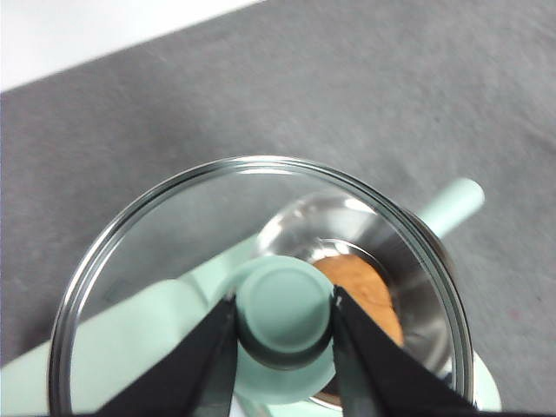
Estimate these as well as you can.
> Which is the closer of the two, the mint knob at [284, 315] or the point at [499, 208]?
the mint knob at [284, 315]
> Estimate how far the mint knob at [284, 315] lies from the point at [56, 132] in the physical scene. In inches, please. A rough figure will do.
17 inches
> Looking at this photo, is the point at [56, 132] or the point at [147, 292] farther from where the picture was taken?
the point at [56, 132]
